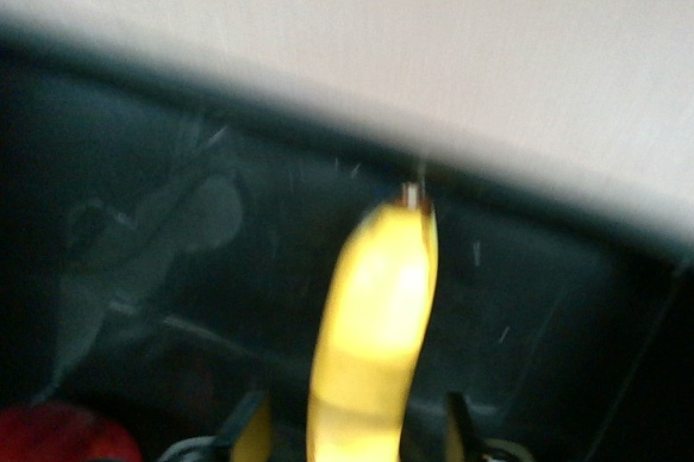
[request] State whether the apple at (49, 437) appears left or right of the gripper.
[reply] left
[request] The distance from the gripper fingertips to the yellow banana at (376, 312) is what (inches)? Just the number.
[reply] 2.0
